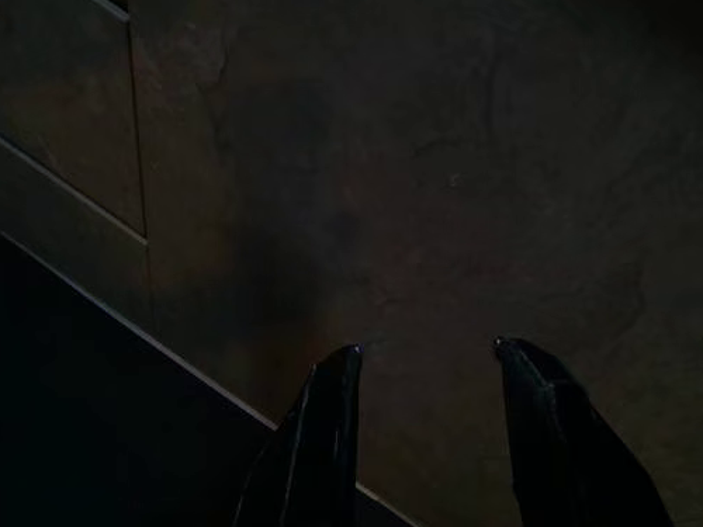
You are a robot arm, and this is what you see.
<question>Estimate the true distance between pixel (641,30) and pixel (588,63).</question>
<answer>Approx. 2 cm.</answer>
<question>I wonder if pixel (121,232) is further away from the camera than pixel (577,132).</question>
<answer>Yes.</answer>
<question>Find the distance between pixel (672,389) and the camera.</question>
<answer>Approx. 25 cm.</answer>
